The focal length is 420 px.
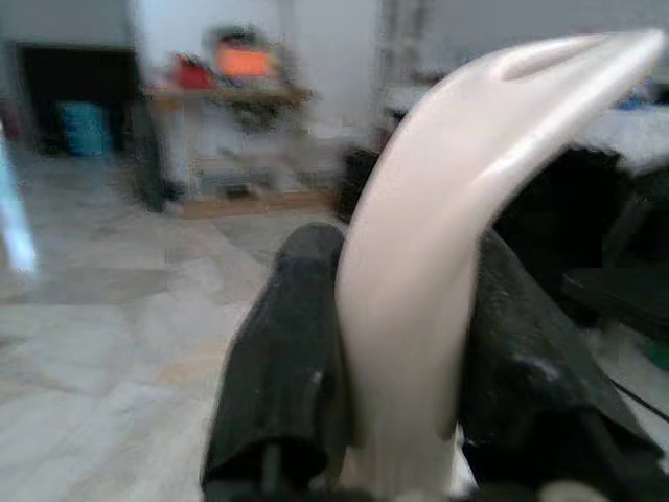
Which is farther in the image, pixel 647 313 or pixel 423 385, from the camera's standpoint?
pixel 647 313

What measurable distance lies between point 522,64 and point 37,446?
1191mm

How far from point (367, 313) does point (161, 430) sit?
42.26 inches

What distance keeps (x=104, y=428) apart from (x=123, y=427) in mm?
44

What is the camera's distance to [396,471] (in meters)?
0.070

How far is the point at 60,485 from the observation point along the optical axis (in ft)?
2.778

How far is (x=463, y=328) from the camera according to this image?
2.36 inches

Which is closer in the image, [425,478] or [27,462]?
[425,478]

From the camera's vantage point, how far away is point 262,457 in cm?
6.6

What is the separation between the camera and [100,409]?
1014 mm

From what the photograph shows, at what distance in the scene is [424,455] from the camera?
0.225 ft

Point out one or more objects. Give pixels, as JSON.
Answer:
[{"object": "cream dustpan handle", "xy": [444, 251]}]

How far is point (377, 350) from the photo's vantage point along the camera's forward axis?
6.0 centimetres

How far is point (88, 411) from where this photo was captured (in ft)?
3.301

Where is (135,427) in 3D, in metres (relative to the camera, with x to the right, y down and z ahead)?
(-0.461, 0.421, 0.970)

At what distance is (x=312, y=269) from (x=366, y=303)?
1.2 centimetres

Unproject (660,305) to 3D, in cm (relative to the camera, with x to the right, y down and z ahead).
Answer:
(68.7, 12.7, 88.3)
